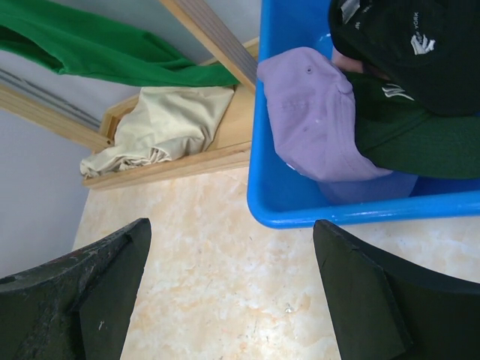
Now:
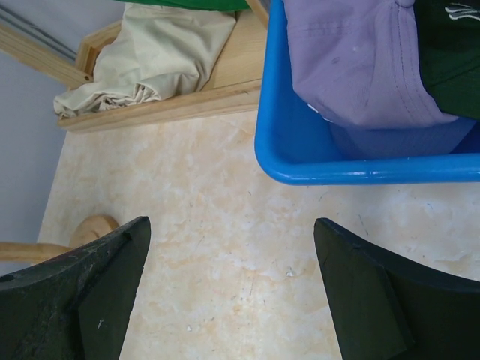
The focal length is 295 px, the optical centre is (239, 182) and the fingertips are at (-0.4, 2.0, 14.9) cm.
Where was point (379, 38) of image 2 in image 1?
[328, 116]
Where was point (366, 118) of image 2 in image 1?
[325, 174]
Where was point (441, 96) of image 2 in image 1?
[377, 156]
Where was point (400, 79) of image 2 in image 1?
[342, 146]
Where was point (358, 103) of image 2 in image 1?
[319, 162]
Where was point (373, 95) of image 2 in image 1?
[328, 157]
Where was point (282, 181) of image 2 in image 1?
[269, 226]
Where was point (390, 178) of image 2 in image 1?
[350, 220]
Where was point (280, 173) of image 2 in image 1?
[268, 219]
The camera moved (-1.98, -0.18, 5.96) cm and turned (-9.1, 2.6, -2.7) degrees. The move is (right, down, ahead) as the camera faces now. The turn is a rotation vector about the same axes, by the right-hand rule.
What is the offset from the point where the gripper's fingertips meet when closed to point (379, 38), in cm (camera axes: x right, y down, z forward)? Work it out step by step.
Same point in image 1: (328, 116)
Lens distortion: small
Without the rotation = (328, 116) rotated by (9.1, -2.6, 2.7) degrees = (322, 70)
Disparity in x = 322 - 379 = -57 px
Pixels from centre = 322 - 239 = 83 px
Depth = (focal length × move right - pixels from centre × move ahead) / disparity = (295 × (-1.98) - 83 × 5.96) / (-57) = (-584.1 - 494.68) / (-57) = -1078.78 / (-57) = 18.9 cm
Right of the camera ≈ 9.1 cm
Down from the camera ≈ -9.4 cm
Offset = (right, down, depth) - fingertips = (9.1, -9.4, 18.9) - (-0.4, 2.0, 14.9) = (9.5, -11.4, 4.0) cm
Is that point where the fingertips would close? no
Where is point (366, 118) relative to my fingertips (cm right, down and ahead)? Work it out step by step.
Same point in image 1: (325, 174)
Lens distortion: small
Without the rotation = (325, 174) rotated by (9.1, -2.6, 2.7) degrees = (313, 131)
Disparity in x = 313 - 366 = -53 px
Pixels from centre = 313 - 239 = 74 px
Depth = (focal length × move right - pixels from centre × move ahead) / disparity = (295 × (-1.98) - 74 × 5.96) / (-53) = (-584.1 - 441.04) / (-53) = -1025.14 / (-53) = 19.3 cm
Right of the camera = (x - centre x) × depth / focal length = (366 - 239) × 19.3 / 295 = 8.3 cm
Down from the camera = (y - centre y) × depth / focal length = (118 - 182) × 19.3 / 295 = -4.2 cm
Offset = (right, down, depth) - fingertips = (8.3, -4.2, 19.3) - (-0.4, 2.0, 14.9) = (8.7, -6.2, 4.4) cm
Is that point where the fingertips would close? no
